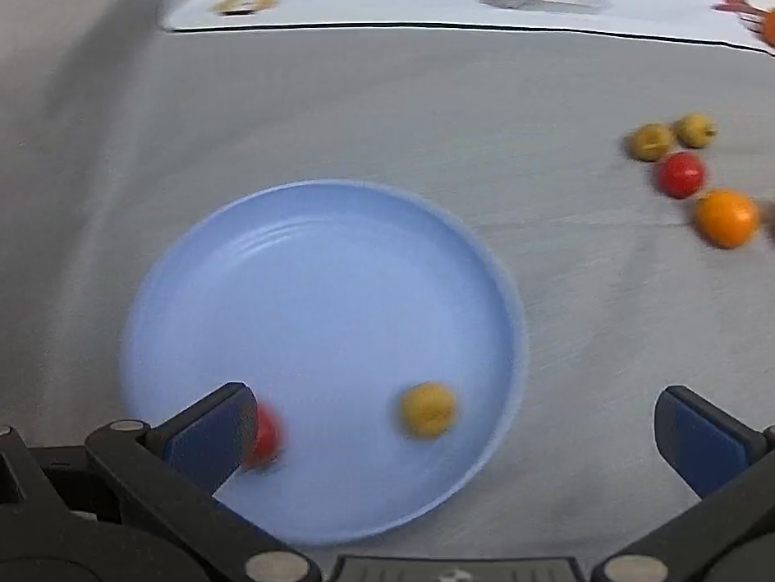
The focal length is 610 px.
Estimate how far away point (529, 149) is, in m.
0.406
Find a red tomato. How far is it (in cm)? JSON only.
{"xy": [680, 173], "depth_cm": 38.0}
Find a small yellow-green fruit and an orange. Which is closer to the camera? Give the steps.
Small yellow-green fruit: pixel (429, 407), depth: about 27.0 cm
Orange: pixel (726, 218), depth: about 35.6 cm
Depths: 27.0 < 35.6
Answer: small yellow-green fruit
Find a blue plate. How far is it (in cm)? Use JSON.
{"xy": [329, 296], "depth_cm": 31.7}
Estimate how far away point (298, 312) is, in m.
0.310
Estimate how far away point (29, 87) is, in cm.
26.6
